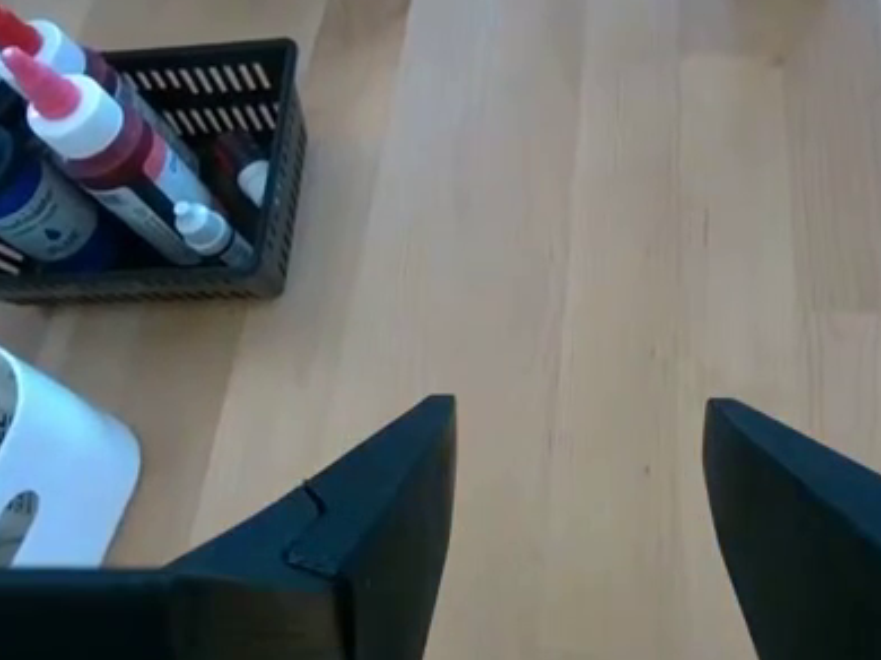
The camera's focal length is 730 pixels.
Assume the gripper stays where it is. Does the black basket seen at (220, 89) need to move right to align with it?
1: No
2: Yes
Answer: 2
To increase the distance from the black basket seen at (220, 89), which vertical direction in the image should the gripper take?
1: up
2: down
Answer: 2
